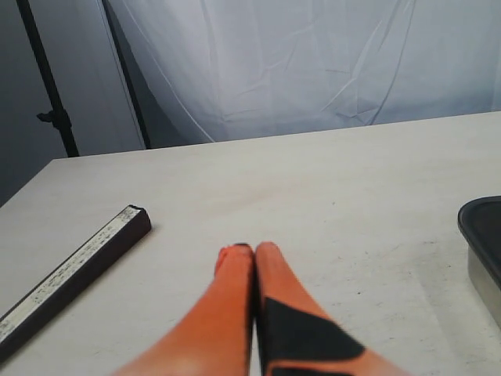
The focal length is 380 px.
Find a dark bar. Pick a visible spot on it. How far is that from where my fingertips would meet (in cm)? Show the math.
Where the fingertips would meet: pixel (254, 273), depth ≈ 12.0 cm
Dark bar: pixel (71, 274), depth ≈ 37.8 cm
Forward = object depth - fingertip depth = 37.8 - 12.0 = 25.8 cm
Right of the fingertips ≈ -17.5 cm
Down from the fingertips ≈ 6.9 cm
Straight-line distance = √(forward² + right² + down²) = √(25.8² + (-17.5)² + 6.9²) = 31.9 cm
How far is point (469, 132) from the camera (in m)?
0.589
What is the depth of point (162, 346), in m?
0.067
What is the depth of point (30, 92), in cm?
92.3
